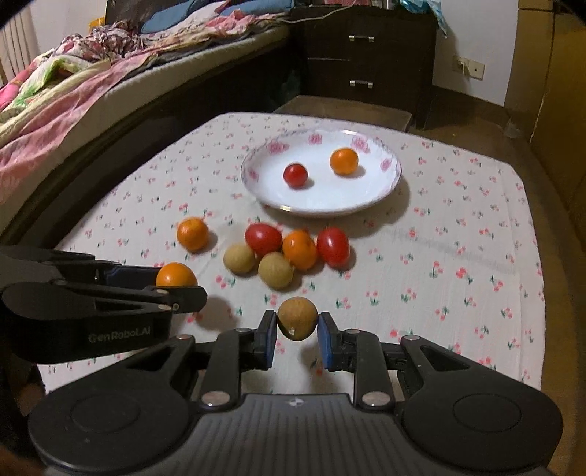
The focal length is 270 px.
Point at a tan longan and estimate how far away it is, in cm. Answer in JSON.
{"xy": [297, 318], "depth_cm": 14.0}
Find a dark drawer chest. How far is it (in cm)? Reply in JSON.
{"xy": [366, 55], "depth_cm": 82.5}
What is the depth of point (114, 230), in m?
0.310
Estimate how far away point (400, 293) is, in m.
0.225
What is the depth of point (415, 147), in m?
0.370
